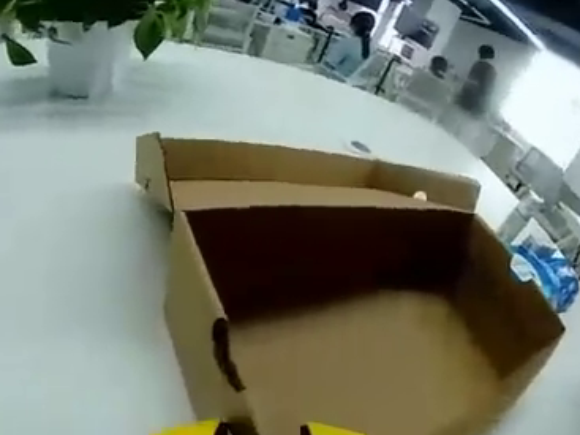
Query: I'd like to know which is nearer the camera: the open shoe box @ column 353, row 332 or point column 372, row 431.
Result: Point column 372, row 431
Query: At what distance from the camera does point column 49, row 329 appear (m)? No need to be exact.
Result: 0.16m
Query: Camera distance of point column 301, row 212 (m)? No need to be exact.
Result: 0.19m
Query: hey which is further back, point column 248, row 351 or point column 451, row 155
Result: Point column 451, row 155
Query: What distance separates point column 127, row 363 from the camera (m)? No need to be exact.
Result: 0.17m
